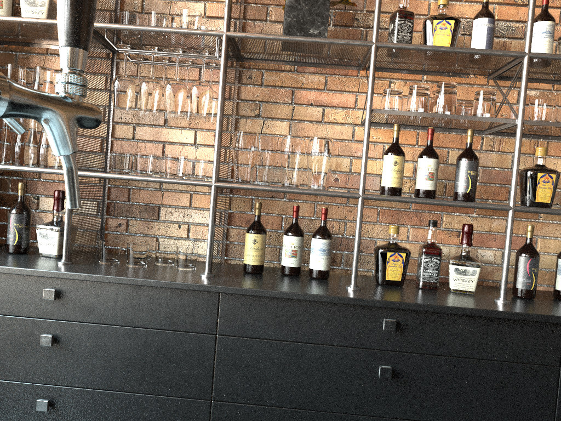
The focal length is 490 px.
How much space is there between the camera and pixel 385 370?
1.71m

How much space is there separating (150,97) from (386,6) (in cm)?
112

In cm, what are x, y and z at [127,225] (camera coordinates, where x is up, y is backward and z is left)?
(-7, -226, 71)

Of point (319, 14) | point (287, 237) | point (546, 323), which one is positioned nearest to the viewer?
point (546, 323)

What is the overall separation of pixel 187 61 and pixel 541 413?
1.92m

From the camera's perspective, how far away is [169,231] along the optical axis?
224 cm

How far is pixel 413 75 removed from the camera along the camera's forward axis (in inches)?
85.4

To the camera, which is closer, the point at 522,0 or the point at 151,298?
the point at 151,298

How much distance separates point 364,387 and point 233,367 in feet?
1.56

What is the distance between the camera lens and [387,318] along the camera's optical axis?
5.68ft

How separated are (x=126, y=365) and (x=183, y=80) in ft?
4.12

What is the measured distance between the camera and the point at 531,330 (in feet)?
5.62

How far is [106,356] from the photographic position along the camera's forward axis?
5.84 ft

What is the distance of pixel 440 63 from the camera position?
7.10 ft

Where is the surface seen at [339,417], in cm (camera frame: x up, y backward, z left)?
(-75, -175, -21)

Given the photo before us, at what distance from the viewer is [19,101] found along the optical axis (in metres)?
0.32

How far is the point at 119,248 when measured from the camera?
1.98 m

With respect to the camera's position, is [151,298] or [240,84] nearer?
[151,298]

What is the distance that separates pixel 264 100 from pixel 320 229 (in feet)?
2.16

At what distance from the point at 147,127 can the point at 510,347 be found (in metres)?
1.74

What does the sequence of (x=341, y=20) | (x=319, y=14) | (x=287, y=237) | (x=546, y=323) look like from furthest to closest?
(x=341, y=20) > (x=287, y=237) > (x=319, y=14) > (x=546, y=323)

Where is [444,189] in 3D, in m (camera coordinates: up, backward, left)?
(0.10, -2.20, -0.74)

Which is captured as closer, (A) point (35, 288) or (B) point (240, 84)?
(A) point (35, 288)
